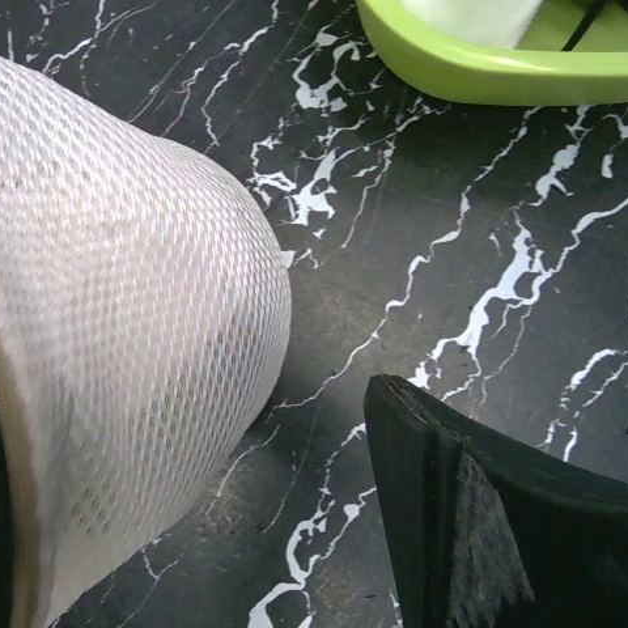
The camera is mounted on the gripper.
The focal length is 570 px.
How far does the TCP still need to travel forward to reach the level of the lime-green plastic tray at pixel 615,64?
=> About 10.0 cm.
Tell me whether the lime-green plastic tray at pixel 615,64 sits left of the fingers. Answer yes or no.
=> No.
